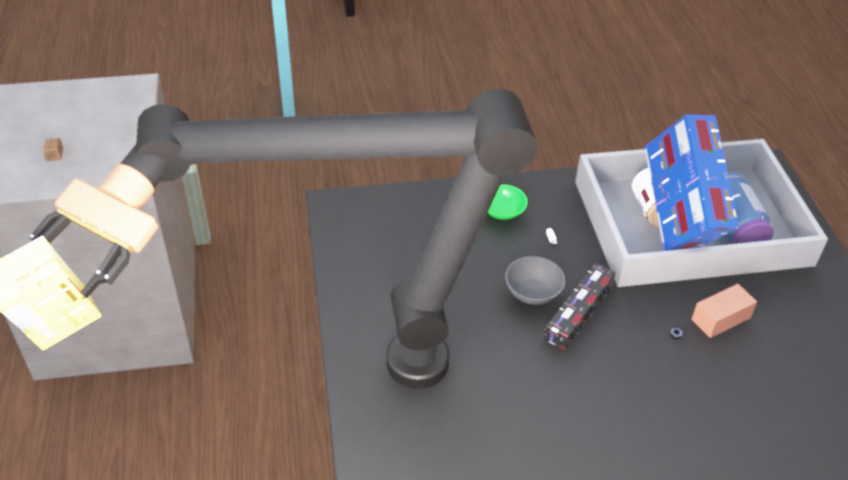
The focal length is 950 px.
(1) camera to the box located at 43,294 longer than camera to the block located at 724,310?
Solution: No.
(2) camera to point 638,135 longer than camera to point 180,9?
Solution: No.
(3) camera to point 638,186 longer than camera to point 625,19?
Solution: No.
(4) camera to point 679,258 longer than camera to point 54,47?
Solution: No.
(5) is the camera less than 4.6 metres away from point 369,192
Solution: Yes.
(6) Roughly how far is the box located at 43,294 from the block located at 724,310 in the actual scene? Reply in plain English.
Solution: Somewhere around 1.1 metres.
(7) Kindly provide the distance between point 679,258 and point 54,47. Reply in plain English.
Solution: It comes to 3.0 metres.
